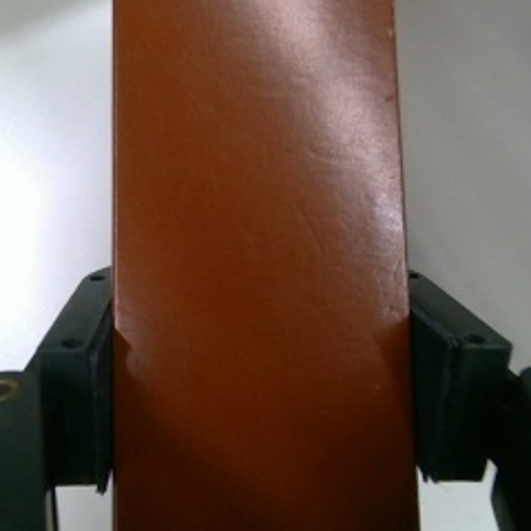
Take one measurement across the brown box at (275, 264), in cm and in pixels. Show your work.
True span ~ 4.8 cm
Edges: (116, 266), (406, 264)
Span in pixels = sqrt((406 - 116)**2 + (266 - 264)**2) = 290 px
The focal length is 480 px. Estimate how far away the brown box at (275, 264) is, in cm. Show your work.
Depth = focal length * true span / span in pixels = 480 * 4.8 / 290 = 7.9 cm
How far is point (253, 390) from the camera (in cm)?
7.8
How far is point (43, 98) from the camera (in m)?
0.172
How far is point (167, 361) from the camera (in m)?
0.078
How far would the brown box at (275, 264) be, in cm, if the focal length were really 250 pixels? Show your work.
Depth = focal length * true span / span in pixels = 250 * 4.8 / 290 = 4.1 cm
